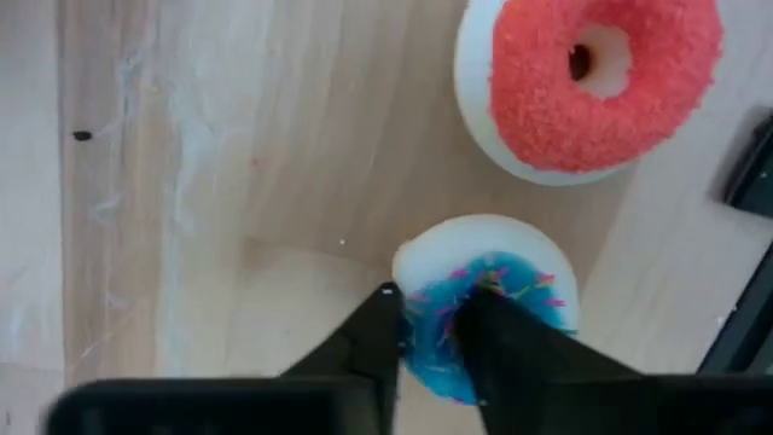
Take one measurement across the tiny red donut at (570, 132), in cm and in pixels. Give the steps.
Real span ~ 3.9 cm
Edge pixels: (490, 86), (708, 86)
Span in the image = 708 - 490 = 218 px
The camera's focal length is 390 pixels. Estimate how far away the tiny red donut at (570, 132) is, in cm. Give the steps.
Distance from the camera = focal length * real span / span in the image = 390 * 3.9 / 218 = 7.0 cm
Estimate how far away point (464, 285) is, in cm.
8.4
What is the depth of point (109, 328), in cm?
10.3
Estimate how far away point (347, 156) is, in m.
0.091
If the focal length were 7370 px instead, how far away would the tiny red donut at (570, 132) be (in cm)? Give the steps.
Distance from the camera = focal length * real span / span in the image = 7370 * 3.9 / 218 = 131.8 cm
